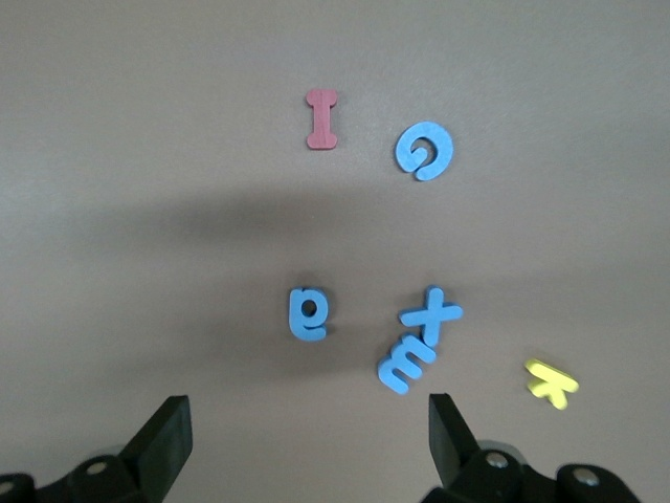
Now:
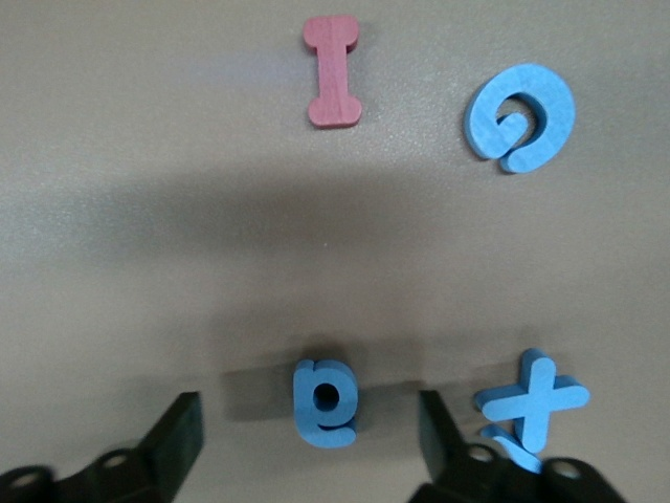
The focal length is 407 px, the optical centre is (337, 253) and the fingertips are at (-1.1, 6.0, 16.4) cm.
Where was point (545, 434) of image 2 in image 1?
[438, 334]
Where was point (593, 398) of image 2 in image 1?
[464, 313]
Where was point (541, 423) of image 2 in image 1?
[435, 328]
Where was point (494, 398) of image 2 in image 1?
[407, 312]
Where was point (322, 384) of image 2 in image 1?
[307, 300]
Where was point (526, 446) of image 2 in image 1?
[426, 342]
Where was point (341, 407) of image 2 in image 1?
[318, 314]
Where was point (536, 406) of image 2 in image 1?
[432, 317]
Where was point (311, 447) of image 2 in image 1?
[299, 341]
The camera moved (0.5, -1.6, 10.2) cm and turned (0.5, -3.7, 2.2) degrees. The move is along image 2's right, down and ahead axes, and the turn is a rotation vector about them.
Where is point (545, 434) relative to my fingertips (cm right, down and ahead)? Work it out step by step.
Same point in image 1: (438, 334)
Lens distortion: small
With the camera's turn undone = (438, 334) rotated by (-0.5, 3.7, -2.2) degrees = (470, 335)
Shift in y = 335 - 434 = -99 px
Pixels from centre = 335 - 253 = 82 px
Depth = (focal length * move down - pixels from centre * move ahead) / shift = (407 * (-1.6) - 82 * 10.2) / (-99) = (-651.2 - 836.4) / (-99) = -1487.6 / (-99) = 15.0 cm
Right of the camera = (x - centre x) * depth / focal length = (545 - 337) * 15.0 / 407 = 7.7 cm
Down from the camera = (y - centre y) * depth / focal length = (434 - 253) * 15.0 / 407 = 6.7 cm
From the fingertips = (right, down, depth) - fingertips = (7.7, 6.7, 15.0) - (-1.1, 6.0, 16.4) = (8.8, 0.7, -1.4) cm
Between the fingers? no
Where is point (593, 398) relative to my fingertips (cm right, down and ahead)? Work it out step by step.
Same point in image 1: (464, 313)
Lens distortion: small
With the camera's turn undone = (464, 313) rotated by (-0.5, 3.7, -2.2) degrees = (496, 312)
Shift in x = 496 - 593 = -97 px
Pixels from centre = 496 - 337 = 159 px
Depth = (focal length * move right - pixels from centre * move ahead) / shift = (407 * 0.5 - 159 * 10.2) / (-97) = (203.5 - 1621.8) / (-97) = -1418.3 / (-97) = 14.6 cm
Right of the camera ≈ 9.3 cm
Down from the camera ≈ 5.3 cm
From the fingertips = (right, down, depth) - fingertips = (9.3, 5.3, 14.6) - (-1.1, 6.0, 16.4) = (10.4, -0.7, -1.8) cm
Between the fingers? no
